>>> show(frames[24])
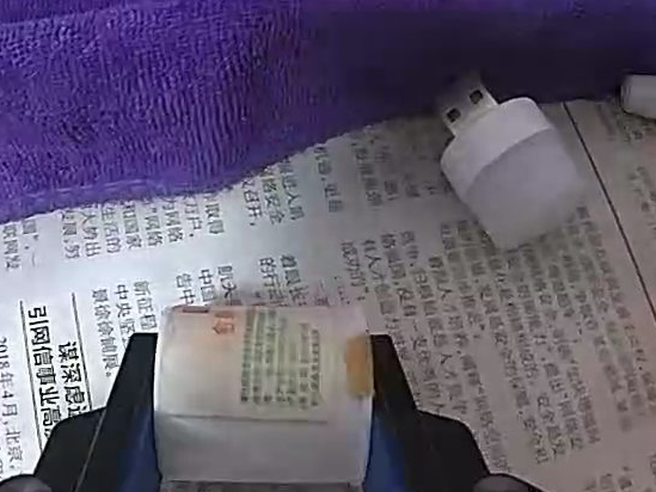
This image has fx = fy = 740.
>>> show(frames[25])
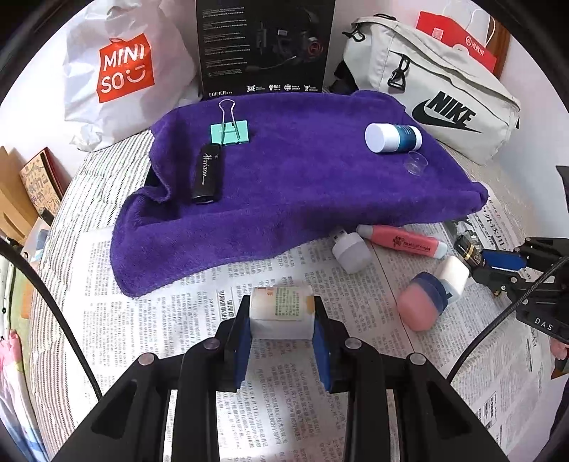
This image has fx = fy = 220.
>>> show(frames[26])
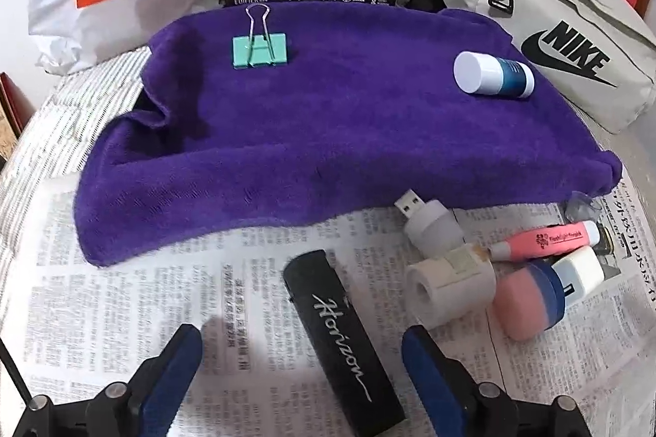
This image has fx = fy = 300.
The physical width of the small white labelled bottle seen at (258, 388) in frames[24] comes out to 1.2 inches.
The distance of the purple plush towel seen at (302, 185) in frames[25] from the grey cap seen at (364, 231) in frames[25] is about 2.7 inches.
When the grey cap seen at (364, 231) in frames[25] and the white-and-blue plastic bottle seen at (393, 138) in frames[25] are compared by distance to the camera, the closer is the grey cap.
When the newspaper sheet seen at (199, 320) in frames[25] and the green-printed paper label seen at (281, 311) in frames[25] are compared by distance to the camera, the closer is the green-printed paper label.
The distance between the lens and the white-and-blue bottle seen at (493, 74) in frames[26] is 6.7 inches.
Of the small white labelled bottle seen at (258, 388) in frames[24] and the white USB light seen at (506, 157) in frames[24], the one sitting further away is the white USB light.
